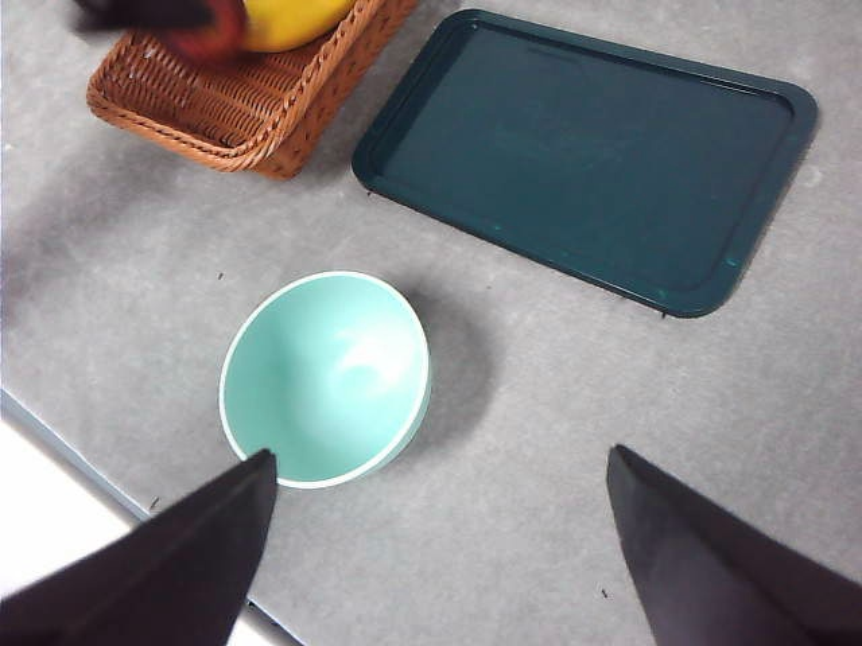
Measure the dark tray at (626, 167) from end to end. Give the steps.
True span ≈ 26.8 cm
Endpoints: (410, 70), (767, 213)
Span in the image = √((767 − 410)² + (213 − 70)²) = 385 px
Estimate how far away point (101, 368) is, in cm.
43.9
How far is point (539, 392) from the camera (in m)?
0.347
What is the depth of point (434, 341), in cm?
37.8
